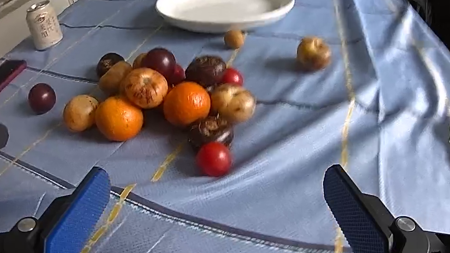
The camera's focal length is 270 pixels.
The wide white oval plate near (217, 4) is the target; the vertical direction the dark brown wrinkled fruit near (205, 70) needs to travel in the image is up.
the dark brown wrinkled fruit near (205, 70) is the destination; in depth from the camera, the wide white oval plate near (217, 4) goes closer
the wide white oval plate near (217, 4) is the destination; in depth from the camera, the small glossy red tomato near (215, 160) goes farther
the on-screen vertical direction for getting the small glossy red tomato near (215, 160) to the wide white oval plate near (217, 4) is up
